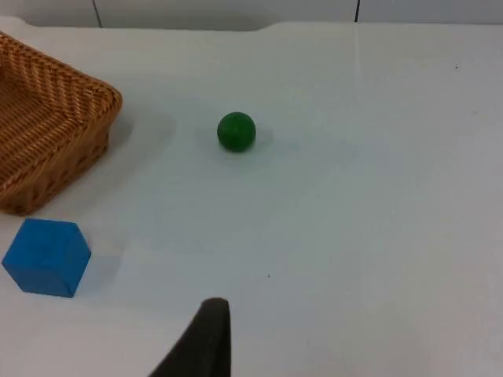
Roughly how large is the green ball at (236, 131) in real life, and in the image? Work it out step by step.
Physical size ~ 4.4 cm
Opposite edges: (236, 112), (236, 151)
Apparent size = 151 - 112 = 39 px
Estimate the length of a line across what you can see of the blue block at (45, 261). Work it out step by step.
Physical size ~ 6.7 cm
Opposite edges: (42, 293), (51, 220)
Apparent size = sqrt((51 - 42)**2 + (293 - 220)**2) = 74 px
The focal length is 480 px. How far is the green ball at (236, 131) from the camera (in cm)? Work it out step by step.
Distance from the camera = focal length * physical size / apparent size = 480 * 4.4 / 39 = 54.2 cm
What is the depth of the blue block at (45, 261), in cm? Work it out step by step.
Distance from the camera = focal length * physical size / apparent size = 480 * 6.7 / 74 = 43.5 cm
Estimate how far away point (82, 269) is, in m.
0.453
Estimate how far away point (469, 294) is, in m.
0.431
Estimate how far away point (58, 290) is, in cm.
43.2
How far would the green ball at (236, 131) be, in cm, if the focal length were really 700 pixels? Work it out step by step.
Distance from the camera = focal length * physical size / apparent size = 700 * 4.4 / 39 = 79.0 cm
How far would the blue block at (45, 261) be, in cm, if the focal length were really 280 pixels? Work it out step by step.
Distance from the camera = focal length * physical size / apparent size = 280 * 6.7 / 74 = 25.4 cm
